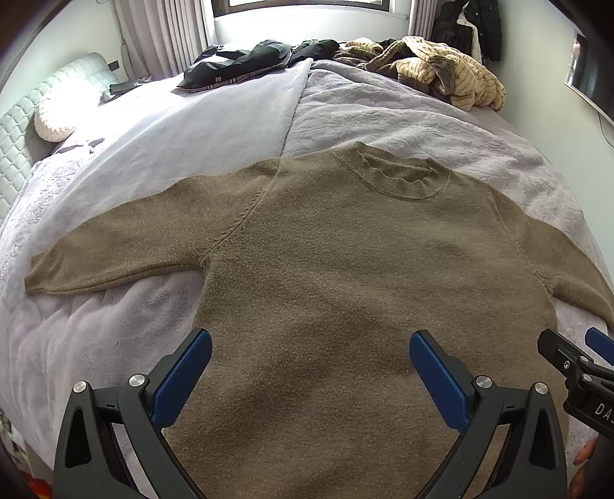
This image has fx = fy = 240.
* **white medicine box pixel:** No white medicine box in this image.
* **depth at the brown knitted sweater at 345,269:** 211 mm.
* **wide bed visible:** Yes.
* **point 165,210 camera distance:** 245 mm.
